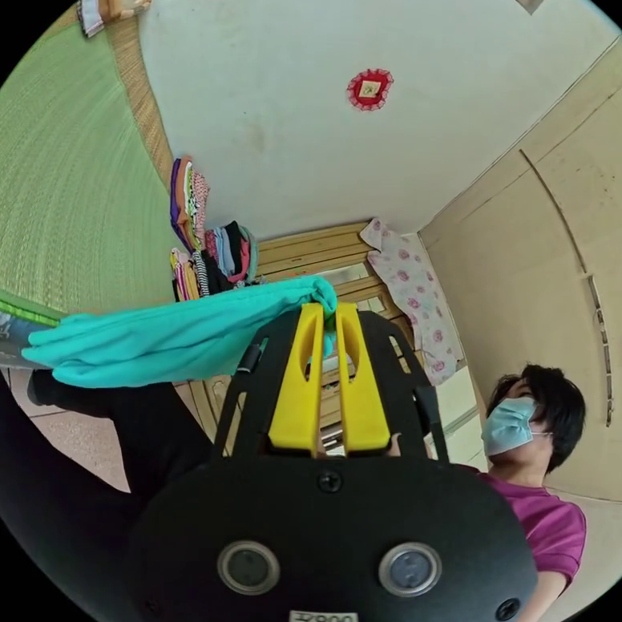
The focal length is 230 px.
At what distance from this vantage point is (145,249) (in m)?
1.078

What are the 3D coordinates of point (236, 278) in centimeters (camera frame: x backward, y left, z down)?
(-253.9, 87.1, -37.5)

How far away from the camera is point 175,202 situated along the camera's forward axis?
151.1cm

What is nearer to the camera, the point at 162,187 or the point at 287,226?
the point at 162,187

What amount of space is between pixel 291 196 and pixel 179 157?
1.426 metres

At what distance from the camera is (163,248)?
4.392ft

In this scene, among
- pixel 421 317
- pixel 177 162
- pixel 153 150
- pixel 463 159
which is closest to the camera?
pixel 153 150

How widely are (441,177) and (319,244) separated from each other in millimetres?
2099

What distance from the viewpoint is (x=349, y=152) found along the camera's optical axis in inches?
82.02

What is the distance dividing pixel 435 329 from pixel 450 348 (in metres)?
0.405

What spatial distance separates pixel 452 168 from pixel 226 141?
2.829 meters

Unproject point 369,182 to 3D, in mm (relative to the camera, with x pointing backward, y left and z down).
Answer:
(-2610, -734, -1681)

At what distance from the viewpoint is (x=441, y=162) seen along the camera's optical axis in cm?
225.4

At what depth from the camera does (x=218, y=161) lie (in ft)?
5.929

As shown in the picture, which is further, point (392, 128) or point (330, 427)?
point (330, 427)

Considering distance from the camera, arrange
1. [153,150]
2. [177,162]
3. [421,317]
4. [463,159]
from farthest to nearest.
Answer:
[421,317]
[463,159]
[177,162]
[153,150]

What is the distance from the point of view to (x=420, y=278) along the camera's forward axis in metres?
3.402

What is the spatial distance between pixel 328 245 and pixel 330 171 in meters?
1.257

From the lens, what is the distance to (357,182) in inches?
101.89

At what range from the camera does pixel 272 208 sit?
9.080ft

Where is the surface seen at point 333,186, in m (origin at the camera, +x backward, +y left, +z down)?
(-2.599, -0.268, -1.574)

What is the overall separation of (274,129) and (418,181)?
2.124 meters

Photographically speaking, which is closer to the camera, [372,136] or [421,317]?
[372,136]
